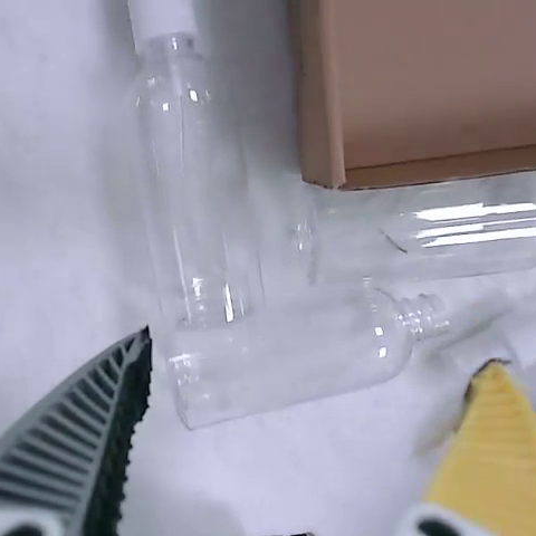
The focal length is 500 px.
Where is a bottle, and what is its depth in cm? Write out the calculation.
Position in the image: (191, 181)
Edges: (142, 170), (241, 153)
Size in pixels = √((241 − 142)² + (170 − 153)²) = 100 px
Real size ≈ 4.2 cm
Depth = focal length × real size / size in pixels = 500 × 4.2 / 100 = 21.0 cm
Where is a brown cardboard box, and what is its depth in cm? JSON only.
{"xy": [420, 89], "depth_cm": 20.3}
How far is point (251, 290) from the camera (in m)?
0.221
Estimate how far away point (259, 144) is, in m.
0.208
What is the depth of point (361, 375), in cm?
22.7
